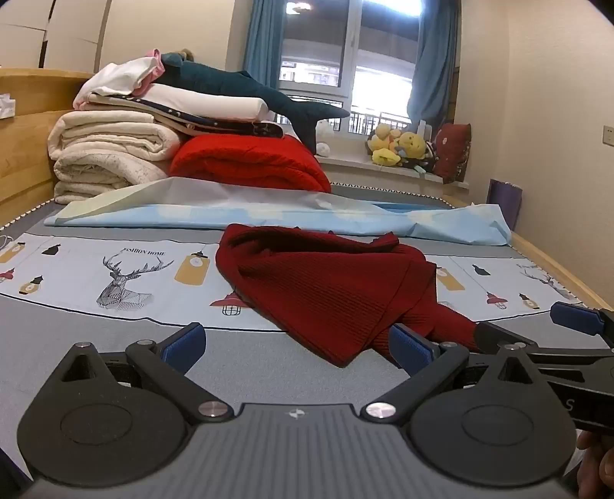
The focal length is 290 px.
The camera sees the red quilt located at 250,161 at a depth of 0.885 m.
In terms of distance to the camera, between the plush shark located at 238,84 and the dark red ribbed knit garment located at 329,284 the larger belongs to the plush shark.
In this photo, of the light blue sheet located at 268,214 and the spot at pixel 477,315, the more distant one is the light blue sheet located at 268,214.
The camera is separated from the spot at pixel 221,177 by 0.904 m.
The direct distance between the plush shark located at 238,84 and the dark red ribbed knit garment located at 329,284 works out to 0.928 m.
The estimated depth of the spot at pixel 341,304 from the camera is 0.471 m.
As for the spot at pixel 323,87 and the spot at pixel 216,220, the farther away is the spot at pixel 323,87.
The spot at pixel 427,31 appears at a camera distance of 1.561 m.
